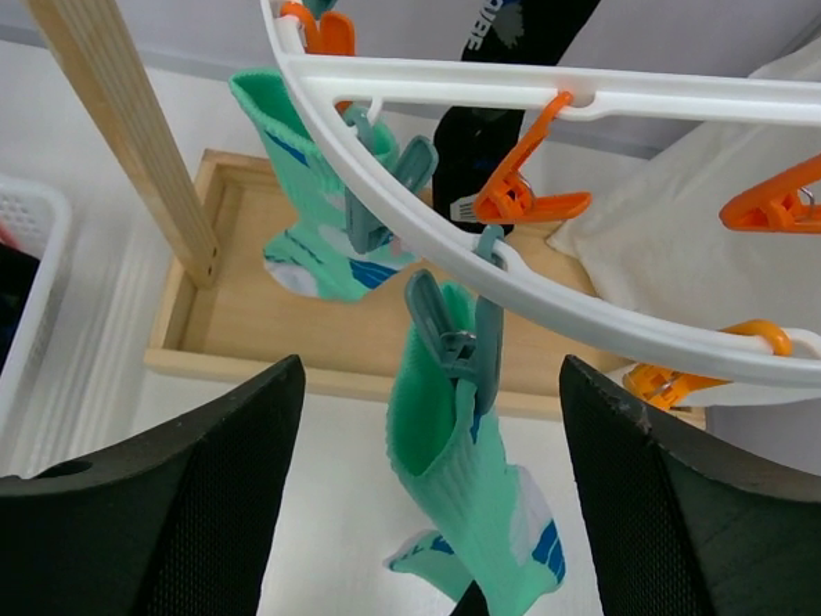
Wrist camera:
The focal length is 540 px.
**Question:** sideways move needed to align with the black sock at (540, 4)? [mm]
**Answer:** right by 72 mm

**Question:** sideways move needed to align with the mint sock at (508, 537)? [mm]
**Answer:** right by 38 mm

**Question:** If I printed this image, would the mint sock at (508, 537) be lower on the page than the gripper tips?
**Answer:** yes

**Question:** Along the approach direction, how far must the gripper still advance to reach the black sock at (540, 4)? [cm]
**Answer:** 31.1 cm

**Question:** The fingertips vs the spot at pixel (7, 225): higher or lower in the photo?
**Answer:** lower

